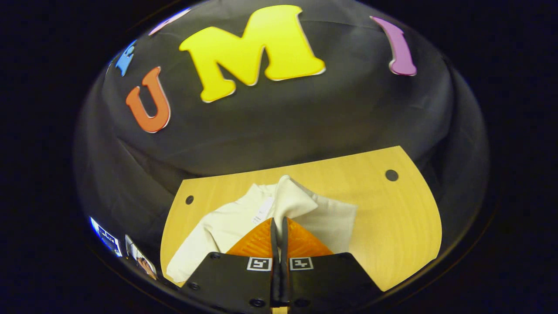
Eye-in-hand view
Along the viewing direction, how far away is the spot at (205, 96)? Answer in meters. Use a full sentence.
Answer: The camera is separated from the spot at (205, 96) by 0.356 m.
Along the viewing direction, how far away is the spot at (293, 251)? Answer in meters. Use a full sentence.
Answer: The camera is separated from the spot at (293, 251) by 0.079 m.
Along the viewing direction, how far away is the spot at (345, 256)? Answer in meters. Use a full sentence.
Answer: The camera is separated from the spot at (345, 256) by 0.061 m.
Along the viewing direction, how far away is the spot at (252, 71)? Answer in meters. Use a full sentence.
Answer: The camera is separated from the spot at (252, 71) by 0.311 m.
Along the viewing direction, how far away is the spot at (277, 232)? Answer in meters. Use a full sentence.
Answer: The camera is separated from the spot at (277, 232) by 0.116 m.
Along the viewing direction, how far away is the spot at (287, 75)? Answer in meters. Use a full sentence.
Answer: The camera is separated from the spot at (287, 75) by 0.321 m.
